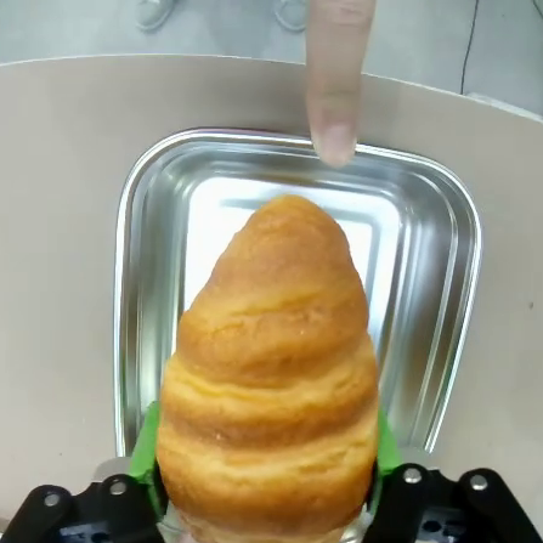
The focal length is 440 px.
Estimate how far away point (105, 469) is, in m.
0.106
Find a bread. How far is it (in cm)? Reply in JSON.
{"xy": [267, 430], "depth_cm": 9.2}
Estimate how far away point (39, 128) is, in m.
0.181
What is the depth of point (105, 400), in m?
0.218
